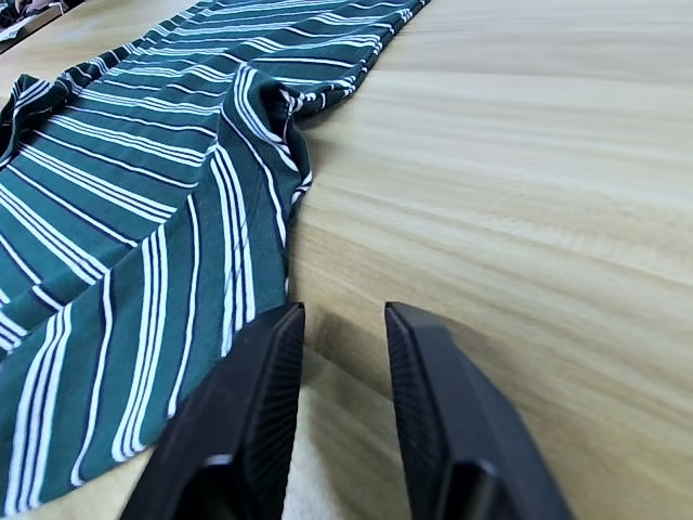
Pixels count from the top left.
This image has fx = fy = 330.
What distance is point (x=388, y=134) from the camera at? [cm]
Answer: 16
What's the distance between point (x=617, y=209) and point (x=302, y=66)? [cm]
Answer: 20
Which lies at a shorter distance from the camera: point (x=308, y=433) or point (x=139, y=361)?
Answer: point (x=308, y=433)
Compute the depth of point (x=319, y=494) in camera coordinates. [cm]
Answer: 9
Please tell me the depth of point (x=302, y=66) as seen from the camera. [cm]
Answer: 22
